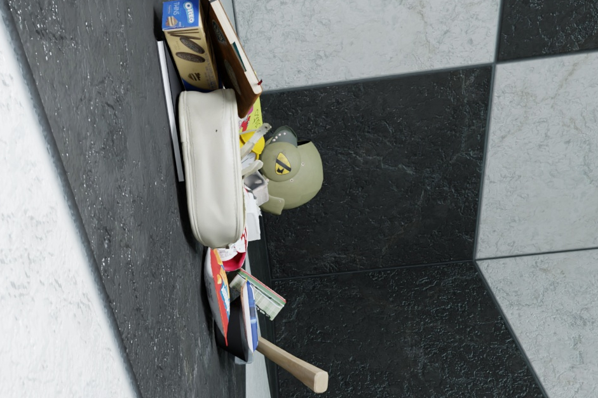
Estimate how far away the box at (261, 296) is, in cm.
122.4
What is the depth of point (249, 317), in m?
1.048
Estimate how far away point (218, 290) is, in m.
0.997
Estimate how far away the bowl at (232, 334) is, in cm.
108.8
